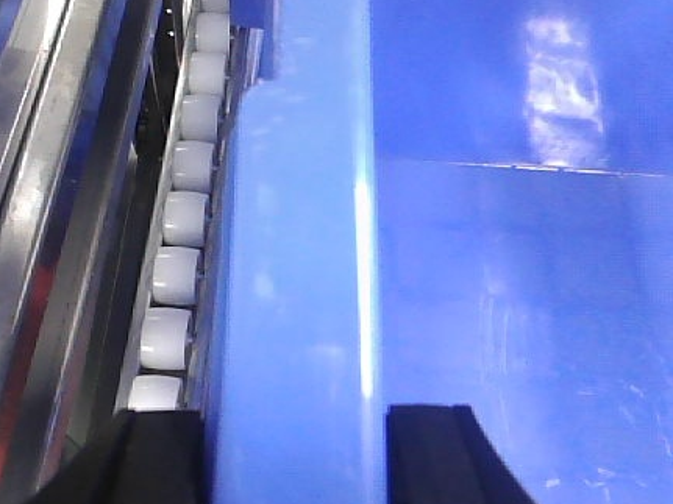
The distance between the lens and the point at column 372, row 287 is 0.092 m.
Between the point at column 199, row 314 and the point at column 431, row 16, the object deeper in the scene is the point at column 199, row 314.
When the point at column 150, row 398 and the point at column 656, row 434 are compared by camera distance, the farther is the point at column 150, row 398.
Measured from the camera, the farther of the point at column 86, row 184 and the point at column 213, row 336 is the point at column 86, row 184.
